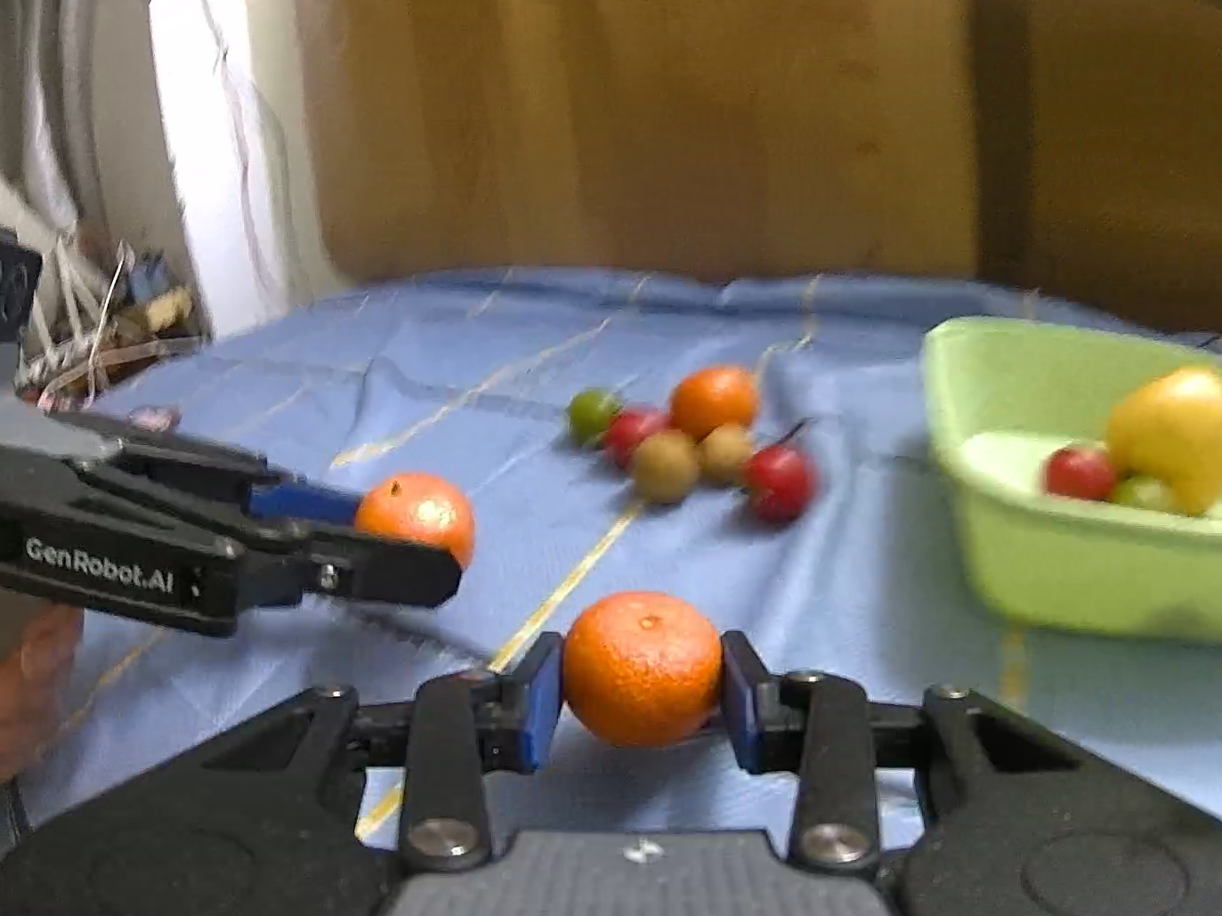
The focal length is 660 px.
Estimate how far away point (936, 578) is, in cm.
21.6
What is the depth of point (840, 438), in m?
0.282
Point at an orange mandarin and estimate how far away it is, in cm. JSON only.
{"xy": [643, 669], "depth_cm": 11.8}
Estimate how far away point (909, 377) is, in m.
0.343
